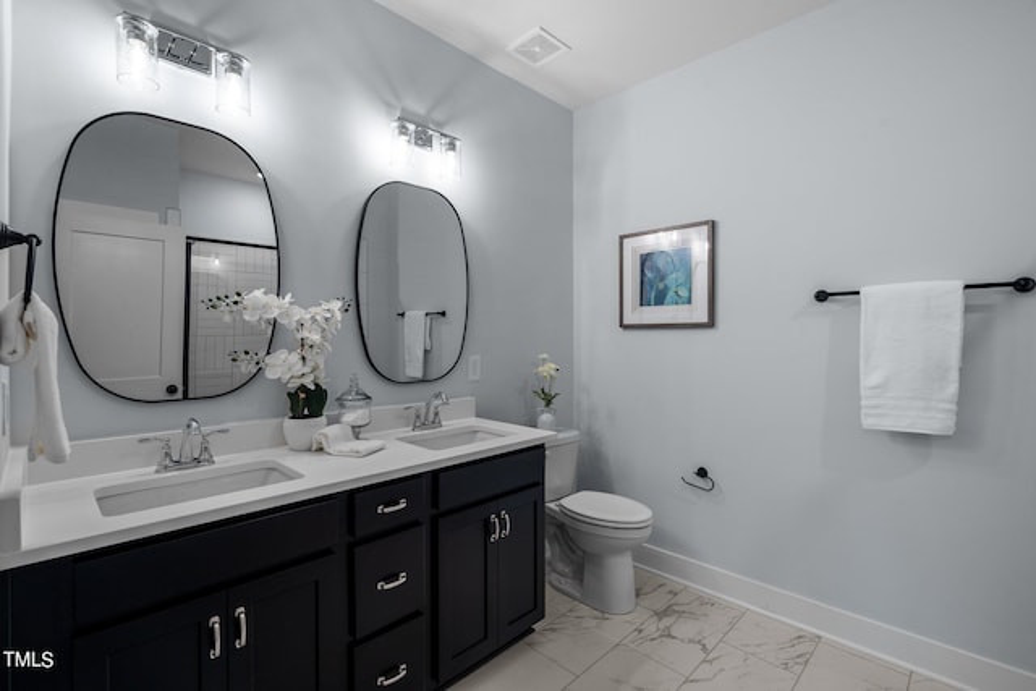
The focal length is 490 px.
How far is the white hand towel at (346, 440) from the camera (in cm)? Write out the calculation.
Endpoints: (314, 436), (385, 446)
True size: about 25.3 cm
Size in the image = sqrt((385 - 314)^2 + (446 - 436)^2) = 72 px
Distance = focal length * true size / size in the image = 490 * 25.3 / 72 = 172.2 cm
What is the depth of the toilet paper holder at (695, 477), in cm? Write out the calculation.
Endpoints: (684, 484), (708, 470)
True size: about 14.4 cm
Size in the image = sqrt((708 - 684)^2 + (484 - 470)^2) = 28 px
Distance = focal length * true size / size in the image = 490 * 14.4 / 28 = 252.0 cm
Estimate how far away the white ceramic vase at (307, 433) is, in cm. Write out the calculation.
Endpoints: (282, 424), (326, 424)
True size: about 15.6 cm
Size in the image = 326 - 282 = 44 px
Distance = focal length * true size / size in the image = 490 * 15.6 / 44 = 173.7 cm
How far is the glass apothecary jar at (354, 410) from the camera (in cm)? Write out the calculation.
Endpoints: (354, 374), (354, 436)
True size: about 24.1 cm
Size in the image = 436 - 374 = 62 px
Distance = focal length * true size / size in the image = 490 * 24.1 / 62 = 190.5 cm
